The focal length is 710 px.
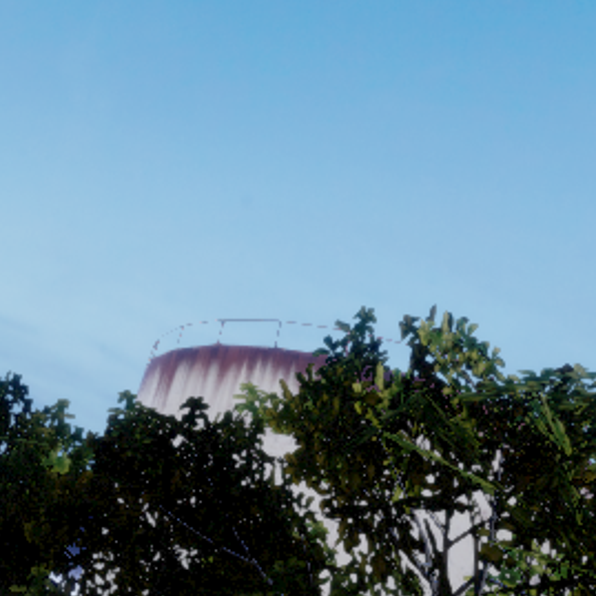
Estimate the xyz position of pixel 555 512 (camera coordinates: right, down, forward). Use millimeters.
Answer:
(2539, 2134, 8892)

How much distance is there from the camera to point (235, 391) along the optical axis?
77.5 metres

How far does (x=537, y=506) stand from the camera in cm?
916

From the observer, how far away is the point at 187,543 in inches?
417

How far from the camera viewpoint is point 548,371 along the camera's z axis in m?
8.09

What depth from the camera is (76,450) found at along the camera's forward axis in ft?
58.0

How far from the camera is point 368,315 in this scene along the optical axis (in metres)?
11.6

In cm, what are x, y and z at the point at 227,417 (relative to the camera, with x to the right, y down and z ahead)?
(-128, 181, 1190)

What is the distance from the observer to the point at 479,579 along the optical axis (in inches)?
388

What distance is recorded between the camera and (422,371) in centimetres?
1002

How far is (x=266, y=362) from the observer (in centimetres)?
7746
